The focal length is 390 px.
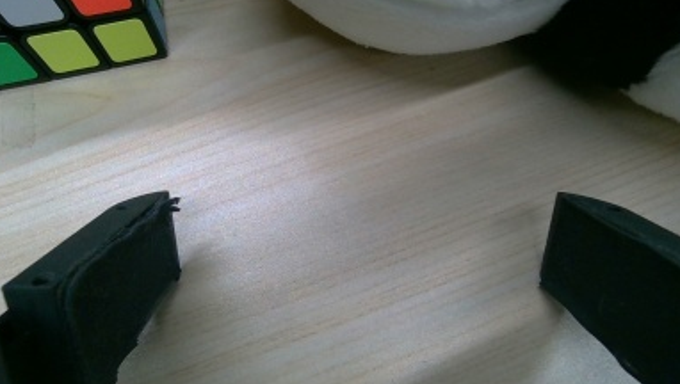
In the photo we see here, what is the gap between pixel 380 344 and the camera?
9.3 centimetres

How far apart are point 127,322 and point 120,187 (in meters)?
0.052

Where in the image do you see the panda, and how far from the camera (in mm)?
[447, 11], 85 mm

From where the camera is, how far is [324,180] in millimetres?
111

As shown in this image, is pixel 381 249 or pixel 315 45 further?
pixel 315 45

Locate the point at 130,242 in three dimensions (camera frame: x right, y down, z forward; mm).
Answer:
(-38, 9, 69)

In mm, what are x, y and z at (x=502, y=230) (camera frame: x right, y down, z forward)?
(44, 10, 106)

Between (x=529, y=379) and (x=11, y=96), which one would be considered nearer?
(x=529, y=379)

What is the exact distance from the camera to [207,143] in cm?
11.4

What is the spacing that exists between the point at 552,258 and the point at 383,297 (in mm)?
39

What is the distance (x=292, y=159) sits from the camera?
0.113m

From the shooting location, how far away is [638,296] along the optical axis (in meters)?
0.069

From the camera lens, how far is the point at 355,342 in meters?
0.093

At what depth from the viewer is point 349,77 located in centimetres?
12.6

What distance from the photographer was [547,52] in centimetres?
13.3

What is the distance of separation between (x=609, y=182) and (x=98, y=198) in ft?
0.478

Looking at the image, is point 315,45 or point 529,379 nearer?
point 529,379

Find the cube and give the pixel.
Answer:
[57, 18]

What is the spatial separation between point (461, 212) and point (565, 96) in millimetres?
56
